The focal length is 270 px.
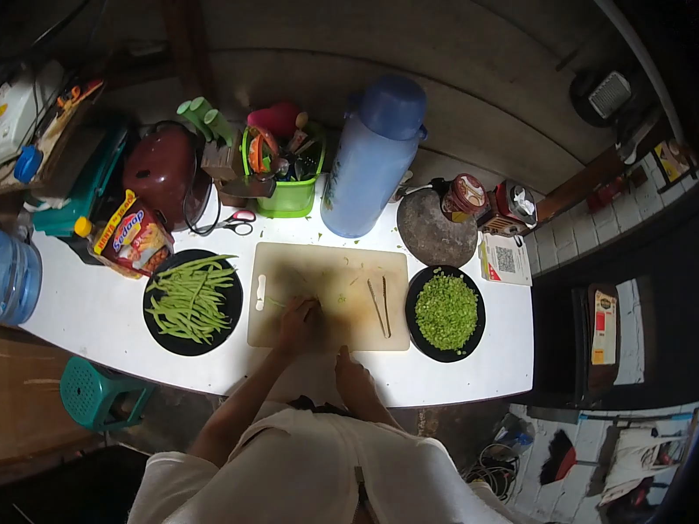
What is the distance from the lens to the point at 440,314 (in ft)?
1.833

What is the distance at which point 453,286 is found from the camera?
588 mm

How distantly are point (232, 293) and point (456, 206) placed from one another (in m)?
0.523

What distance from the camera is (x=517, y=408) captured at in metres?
1.327

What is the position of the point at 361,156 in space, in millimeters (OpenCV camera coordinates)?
(21, -166, 401)

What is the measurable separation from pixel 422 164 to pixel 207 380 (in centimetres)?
68.9

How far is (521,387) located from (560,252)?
122.2 centimetres

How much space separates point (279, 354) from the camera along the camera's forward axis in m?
0.442

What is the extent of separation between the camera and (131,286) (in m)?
0.444

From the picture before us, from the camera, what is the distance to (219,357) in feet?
1.523

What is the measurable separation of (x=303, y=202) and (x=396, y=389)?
462 millimetres

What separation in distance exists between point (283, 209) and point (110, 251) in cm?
38.5

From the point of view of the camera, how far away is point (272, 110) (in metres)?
0.434

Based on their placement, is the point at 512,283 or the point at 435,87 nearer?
the point at 435,87

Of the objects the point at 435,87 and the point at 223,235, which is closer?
the point at 435,87

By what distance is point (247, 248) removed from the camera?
56.2 centimetres

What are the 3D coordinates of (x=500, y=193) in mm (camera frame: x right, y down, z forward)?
(417, -192, 638)

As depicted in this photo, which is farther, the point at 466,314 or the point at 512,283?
the point at 512,283

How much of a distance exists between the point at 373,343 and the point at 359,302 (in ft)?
0.307

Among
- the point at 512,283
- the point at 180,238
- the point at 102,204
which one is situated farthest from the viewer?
the point at 512,283

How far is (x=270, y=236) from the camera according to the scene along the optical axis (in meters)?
0.584

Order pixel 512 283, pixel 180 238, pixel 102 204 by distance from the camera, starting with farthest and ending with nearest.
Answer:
pixel 512 283, pixel 180 238, pixel 102 204

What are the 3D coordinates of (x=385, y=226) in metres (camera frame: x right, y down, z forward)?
(0.091, -0.088, 0.664)
